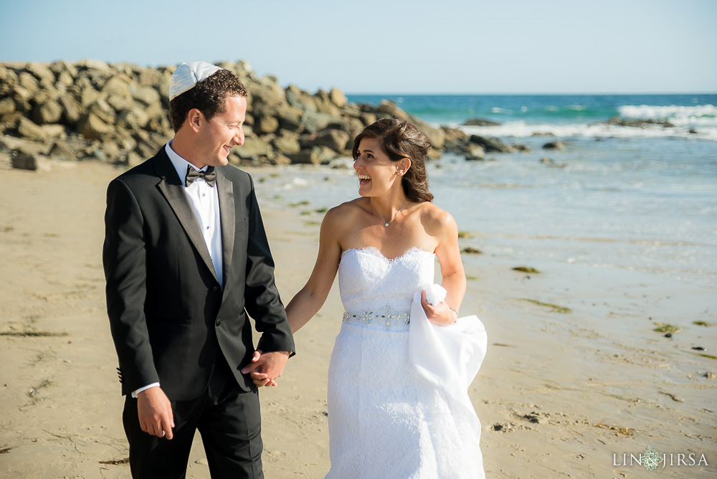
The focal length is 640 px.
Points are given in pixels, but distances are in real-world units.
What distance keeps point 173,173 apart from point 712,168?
2231 centimetres

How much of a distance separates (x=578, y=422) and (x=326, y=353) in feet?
6.95

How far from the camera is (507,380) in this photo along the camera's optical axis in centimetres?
511

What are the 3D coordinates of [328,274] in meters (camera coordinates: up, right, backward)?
(-0.18, -0.15, -3.15)

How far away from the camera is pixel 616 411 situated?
4.61 metres

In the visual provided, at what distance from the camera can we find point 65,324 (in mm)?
5637

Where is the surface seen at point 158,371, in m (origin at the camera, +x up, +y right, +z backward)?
(-0.49, -0.75, -2.37)

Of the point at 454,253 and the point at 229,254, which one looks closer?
the point at 229,254

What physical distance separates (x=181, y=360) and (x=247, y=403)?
35 cm

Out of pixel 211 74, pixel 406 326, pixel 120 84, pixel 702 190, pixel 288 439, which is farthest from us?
pixel 120 84

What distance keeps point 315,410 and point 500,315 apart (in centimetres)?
281

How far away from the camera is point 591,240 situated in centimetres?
1047

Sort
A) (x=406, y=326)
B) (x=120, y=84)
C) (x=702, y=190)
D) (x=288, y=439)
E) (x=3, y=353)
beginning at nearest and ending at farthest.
1. (x=406, y=326)
2. (x=288, y=439)
3. (x=3, y=353)
4. (x=702, y=190)
5. (x=120, y=84)

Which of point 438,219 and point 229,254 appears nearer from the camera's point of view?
point 229,254

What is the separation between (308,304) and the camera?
3105 millimetres

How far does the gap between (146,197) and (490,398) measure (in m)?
3.32

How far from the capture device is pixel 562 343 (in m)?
5.92

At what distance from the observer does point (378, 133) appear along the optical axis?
3.04 metres

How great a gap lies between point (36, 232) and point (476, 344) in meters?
7.75

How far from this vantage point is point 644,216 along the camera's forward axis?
12.8 metres

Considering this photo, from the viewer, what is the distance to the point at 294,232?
10312 millimetres

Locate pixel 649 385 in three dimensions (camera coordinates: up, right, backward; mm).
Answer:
(-1159, 2309, -5043)
